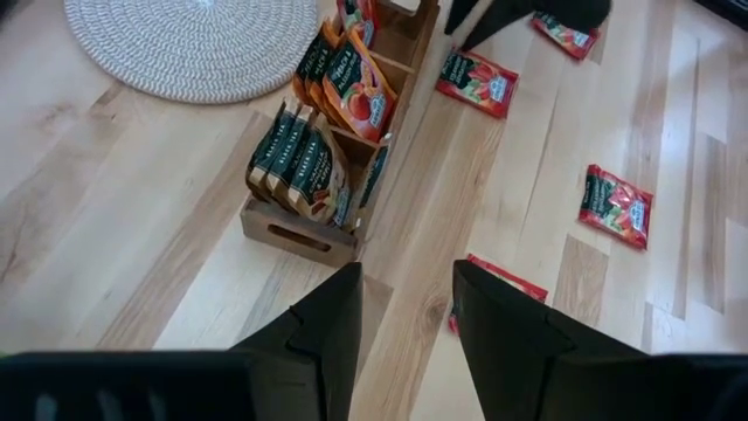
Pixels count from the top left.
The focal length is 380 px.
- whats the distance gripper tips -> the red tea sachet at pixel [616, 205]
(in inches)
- 13.4 inches.
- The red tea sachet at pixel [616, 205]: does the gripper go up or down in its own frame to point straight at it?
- Down.
